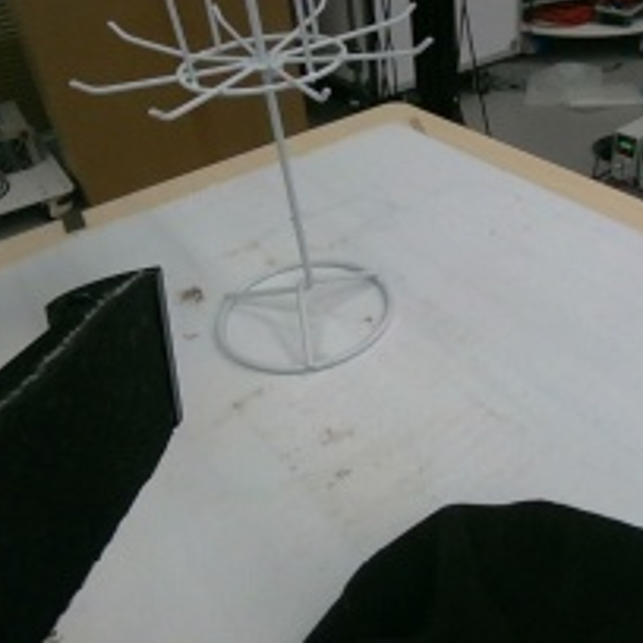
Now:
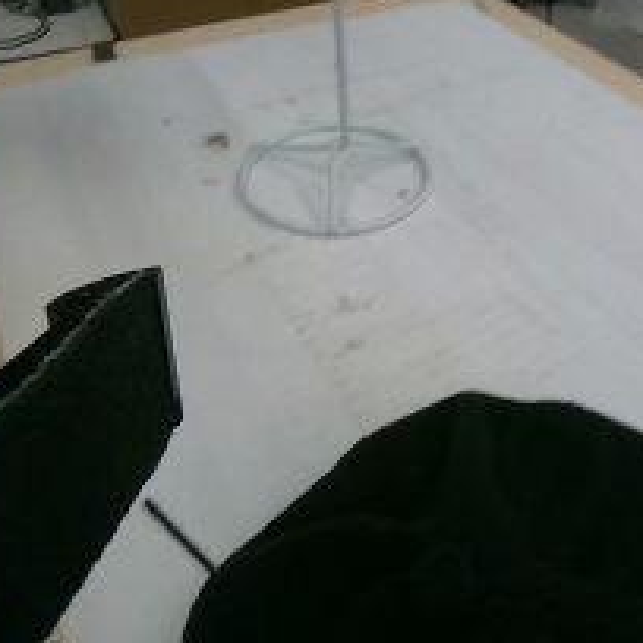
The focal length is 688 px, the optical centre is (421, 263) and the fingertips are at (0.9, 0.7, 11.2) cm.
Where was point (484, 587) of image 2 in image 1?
out of view
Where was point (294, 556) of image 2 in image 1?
out of view
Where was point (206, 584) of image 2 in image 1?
out of view
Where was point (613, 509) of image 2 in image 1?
[587, 594]
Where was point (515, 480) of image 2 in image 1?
[500, 582]
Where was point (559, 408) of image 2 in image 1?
[533, 505]
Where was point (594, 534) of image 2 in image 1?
[573, 620]
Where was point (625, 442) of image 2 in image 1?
[592, 529]
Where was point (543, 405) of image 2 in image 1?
[519, 505]
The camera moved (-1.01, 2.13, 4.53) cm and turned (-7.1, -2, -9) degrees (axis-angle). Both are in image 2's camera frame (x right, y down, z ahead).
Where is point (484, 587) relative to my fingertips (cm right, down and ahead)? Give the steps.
Match in image 1: out of view, so can't triangulate
Depth by eye ≈ 18.0 cm
Right of the camera = (x - centre x) × depth / focal length = (484 - 421) × 18.0 / 688 = 1.6 cm
Down from the camera = (y - centre y) × depth / focal length = (587 - 263) × 18.0 / 688 = 8.5 cm
From the fingertips = (right, down, depth) - fingertips = (1.6, 8.5, 18.0) - (0.9, 0.7, 11.2) = (0.7, 7.8, 6.8) cm
If I closed now, would that point be between the fingertips? no
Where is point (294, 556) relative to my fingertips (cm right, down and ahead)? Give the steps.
Match in image 1: out of view, so can't triangulate
Depth by eye ≈ 22.6 cm
Right of the camera = (x - centre x) × depth / focal length = (294 - 421) × 22.6 / 688 = -4.2 cm
Down from the camera = (y - centre y) × depth / focal length = (556 - 263) × 22.6 / 688 = 9.6 cm
From the fingertips = (right, down, depth) - fingertips = (-4.2, 9.6, 22.6) - (0.9, 0.7, 11.2) = (-5.1, 8.9, 11.4) cm
If I closed now, would that point be between the fingertips? no
